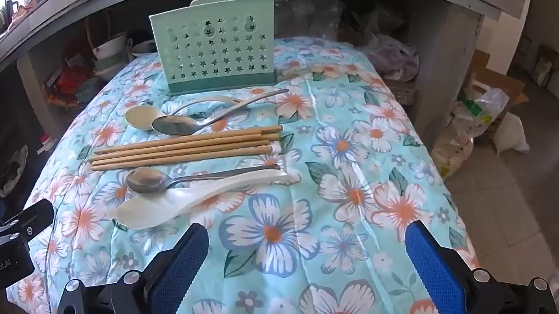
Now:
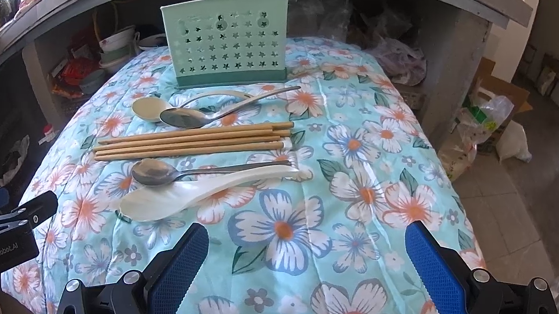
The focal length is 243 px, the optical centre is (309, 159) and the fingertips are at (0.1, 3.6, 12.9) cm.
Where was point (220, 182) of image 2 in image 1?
[211, 188]
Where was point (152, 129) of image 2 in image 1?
[146, 137]
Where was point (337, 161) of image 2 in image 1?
[325, 163]
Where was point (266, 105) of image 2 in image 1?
[255, 109]
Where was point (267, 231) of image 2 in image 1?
[256, 235]
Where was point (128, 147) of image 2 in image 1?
[123, 157]
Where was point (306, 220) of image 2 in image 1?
[295, 223]
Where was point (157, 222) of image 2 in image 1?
[152, 229]
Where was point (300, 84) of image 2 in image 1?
[289, 87]
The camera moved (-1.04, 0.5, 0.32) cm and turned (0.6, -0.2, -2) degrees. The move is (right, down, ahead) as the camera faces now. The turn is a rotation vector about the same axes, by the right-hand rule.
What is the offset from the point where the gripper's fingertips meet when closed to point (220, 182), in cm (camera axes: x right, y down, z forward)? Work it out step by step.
Same point in image 1: (211, 188)
Lens distortion: too large to triangulate
Depth by eye ≈ 19.4 cm
Right of the camera ≈ -7.5 cm
Down from the camera ≈ 1.9 cm
Offset = (right, down, depth) - fingertips = (-7.5, 1.9, 19.4) - (0.1, 3.6, 12.9) = (-7.6, -1.7, 6.5) cm
Between the fingers? no
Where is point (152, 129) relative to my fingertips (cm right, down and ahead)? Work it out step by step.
Same point in image 1: (146, 137)
Lens distortion: too large to triangulate
Depth by eye ≈ 25.5 cm
Right of the camera ≈ -19.4 cm
Down from the camera ≈ -3.8 cm
Offset = (right, down, depth) - fingertips = (-19.4, -3.8, 25.5) - (0.1, 3.6, 12.9) = (-19.5, -7.4, 12.6) cm
Between the fingers? no
